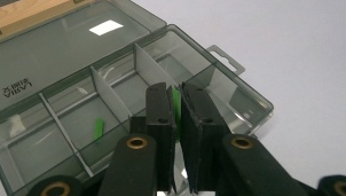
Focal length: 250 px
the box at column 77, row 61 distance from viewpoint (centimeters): 26
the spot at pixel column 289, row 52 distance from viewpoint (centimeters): 31
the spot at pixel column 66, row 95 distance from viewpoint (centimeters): 22
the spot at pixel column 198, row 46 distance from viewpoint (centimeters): 24
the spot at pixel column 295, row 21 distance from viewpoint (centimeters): 34
